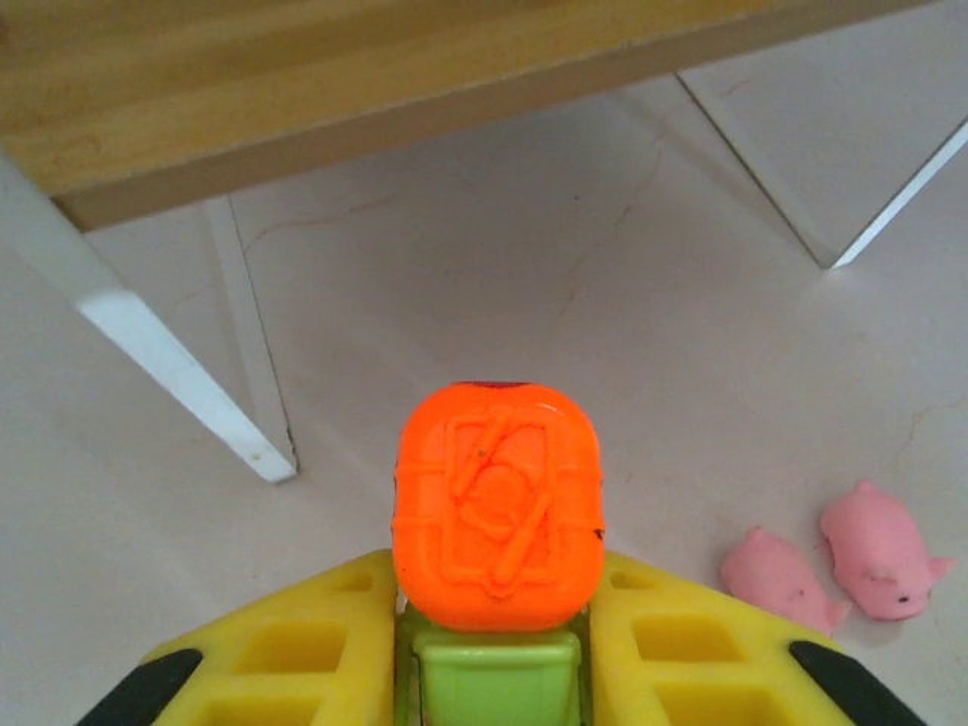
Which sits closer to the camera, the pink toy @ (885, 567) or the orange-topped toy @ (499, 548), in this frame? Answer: The orange-topped toy
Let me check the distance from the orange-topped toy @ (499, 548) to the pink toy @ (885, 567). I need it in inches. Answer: Roughly 8.2 inches
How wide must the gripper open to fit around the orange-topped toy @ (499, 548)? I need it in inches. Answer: Roughly 0.9 inches
